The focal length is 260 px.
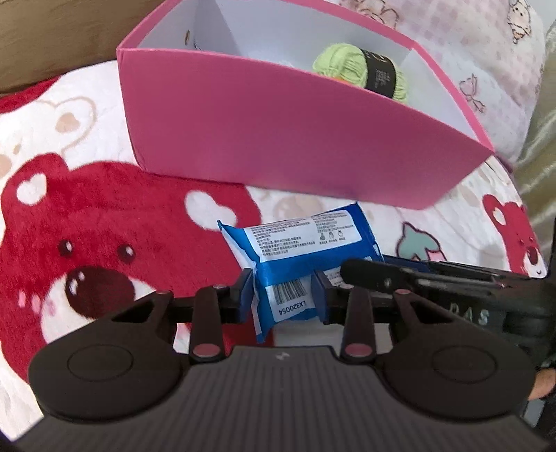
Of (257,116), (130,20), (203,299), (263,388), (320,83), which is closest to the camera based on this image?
(263,388)

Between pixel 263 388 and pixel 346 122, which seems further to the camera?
pixel 346 122

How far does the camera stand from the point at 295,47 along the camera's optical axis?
27.9 cm

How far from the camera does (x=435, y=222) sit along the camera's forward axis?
250 millimetres

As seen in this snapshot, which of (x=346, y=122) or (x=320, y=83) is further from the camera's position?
(x=346, y=122)

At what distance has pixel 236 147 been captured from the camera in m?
0.166

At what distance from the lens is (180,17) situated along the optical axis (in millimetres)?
177

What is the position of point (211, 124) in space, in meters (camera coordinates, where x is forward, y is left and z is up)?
(0.146, 0.042, 0.054)

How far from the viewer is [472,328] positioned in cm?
5.7

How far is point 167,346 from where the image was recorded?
0.192 feet

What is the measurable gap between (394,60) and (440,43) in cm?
9.8

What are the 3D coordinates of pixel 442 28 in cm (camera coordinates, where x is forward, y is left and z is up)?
(25.6, -24.1, 27.9)

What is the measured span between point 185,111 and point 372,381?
15.2 cm

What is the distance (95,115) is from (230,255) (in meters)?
0.195

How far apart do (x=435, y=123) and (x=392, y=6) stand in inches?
9.85

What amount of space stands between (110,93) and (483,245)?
0.475 m

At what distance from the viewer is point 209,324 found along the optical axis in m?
0.074

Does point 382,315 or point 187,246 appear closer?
point 382,315

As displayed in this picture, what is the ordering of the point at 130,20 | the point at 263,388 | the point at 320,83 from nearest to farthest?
the point at 263,388
the point at 320,83
the point at 130,20

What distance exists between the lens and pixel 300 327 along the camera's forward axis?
16.6 centimetres

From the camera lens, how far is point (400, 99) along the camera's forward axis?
0.265m

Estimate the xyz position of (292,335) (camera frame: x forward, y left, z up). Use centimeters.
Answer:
(16.2, -0.8, -8.2)
